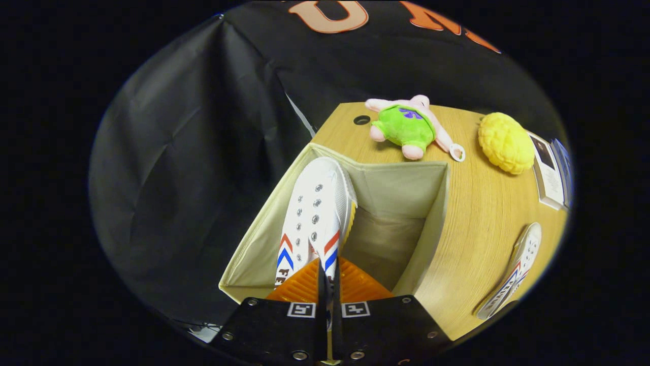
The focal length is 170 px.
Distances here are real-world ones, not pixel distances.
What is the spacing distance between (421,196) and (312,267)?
15.4 centimetres

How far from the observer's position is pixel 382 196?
0.690 ft

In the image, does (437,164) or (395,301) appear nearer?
(395,301)

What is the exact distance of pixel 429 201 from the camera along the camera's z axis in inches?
7.13

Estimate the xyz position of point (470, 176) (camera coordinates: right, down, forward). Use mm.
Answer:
(237, -25, 203)

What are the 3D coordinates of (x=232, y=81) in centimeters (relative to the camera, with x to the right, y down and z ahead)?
(-44.3, -56.9, 50.4)

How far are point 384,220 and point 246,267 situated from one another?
216 millimetres

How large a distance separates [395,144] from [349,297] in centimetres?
32.0

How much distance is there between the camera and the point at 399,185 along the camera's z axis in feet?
0.59

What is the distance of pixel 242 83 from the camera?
1.777 ft

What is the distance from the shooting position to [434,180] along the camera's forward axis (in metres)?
0.15

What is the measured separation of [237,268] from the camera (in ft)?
0.53

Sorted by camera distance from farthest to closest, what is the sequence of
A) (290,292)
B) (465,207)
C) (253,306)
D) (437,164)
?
1. (465,207)
2. (437,164)
3. (290,292)
4. (253,306)

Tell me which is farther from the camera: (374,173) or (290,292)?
(374,173)

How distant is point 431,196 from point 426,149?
0.478ft

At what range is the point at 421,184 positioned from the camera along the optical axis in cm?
16.4

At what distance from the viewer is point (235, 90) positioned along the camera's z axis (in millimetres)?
535
